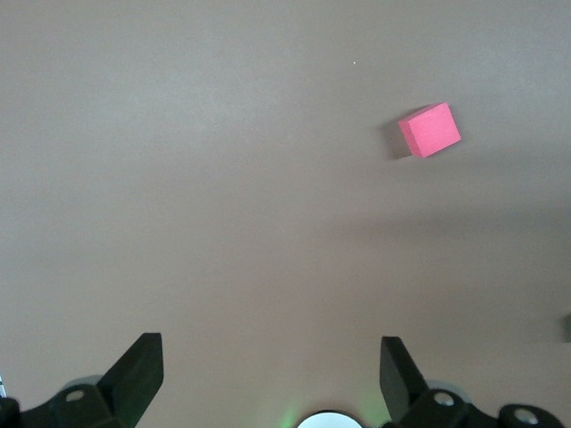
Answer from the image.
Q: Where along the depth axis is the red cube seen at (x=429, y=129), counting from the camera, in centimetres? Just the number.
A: 52.7
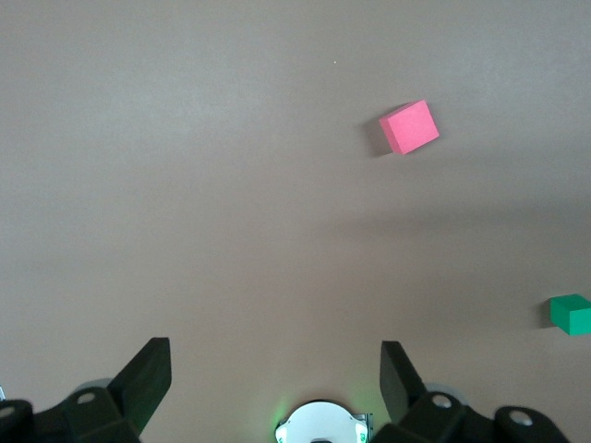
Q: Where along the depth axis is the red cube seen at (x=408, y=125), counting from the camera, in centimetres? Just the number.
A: 52.5
